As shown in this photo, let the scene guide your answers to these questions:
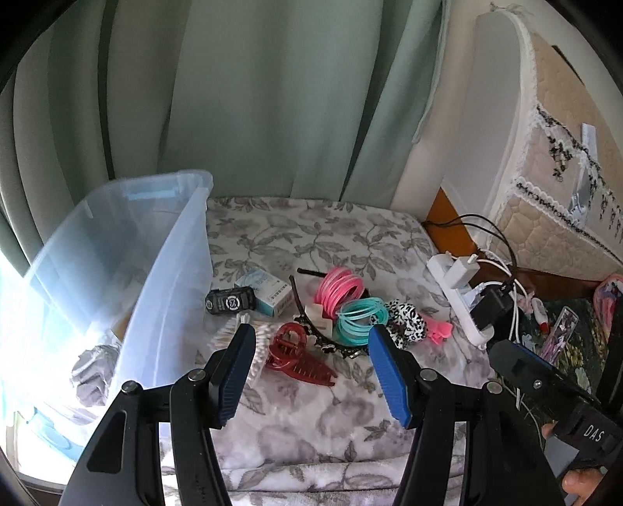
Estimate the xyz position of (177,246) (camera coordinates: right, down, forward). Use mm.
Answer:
(-107, -16, 172)

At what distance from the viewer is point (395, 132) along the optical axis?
38.5 centimetres

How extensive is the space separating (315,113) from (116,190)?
0.345 meters

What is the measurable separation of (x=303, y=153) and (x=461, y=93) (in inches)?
14.47

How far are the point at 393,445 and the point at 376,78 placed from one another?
54.3 centimetres

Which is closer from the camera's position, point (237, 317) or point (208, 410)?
point (208, 410)

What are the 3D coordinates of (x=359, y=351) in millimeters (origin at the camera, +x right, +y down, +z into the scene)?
(57, 98, 263)

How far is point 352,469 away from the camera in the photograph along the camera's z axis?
17.0cm

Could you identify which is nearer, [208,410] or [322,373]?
[208,410]

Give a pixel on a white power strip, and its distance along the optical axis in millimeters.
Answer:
[459,301], 339 millimeters

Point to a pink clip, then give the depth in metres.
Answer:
(438,331), 0.295 metres

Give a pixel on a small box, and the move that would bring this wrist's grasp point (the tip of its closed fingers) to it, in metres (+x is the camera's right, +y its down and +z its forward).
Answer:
(269, 292), offset (-0.054, -0.001, 0.184)

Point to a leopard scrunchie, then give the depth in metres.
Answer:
(407, 321), 0.270 metres

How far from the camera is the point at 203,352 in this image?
0.890 ft

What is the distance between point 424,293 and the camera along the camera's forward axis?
373 mm

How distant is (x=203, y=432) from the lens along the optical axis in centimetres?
4.9

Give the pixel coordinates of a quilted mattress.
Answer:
(557, 156)

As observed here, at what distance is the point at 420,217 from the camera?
539 mm

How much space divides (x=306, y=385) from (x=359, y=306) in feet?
0.399

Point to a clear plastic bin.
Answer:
[171,265]

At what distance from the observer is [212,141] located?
1.256 ft

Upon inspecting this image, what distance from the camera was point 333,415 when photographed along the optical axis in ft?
0.761
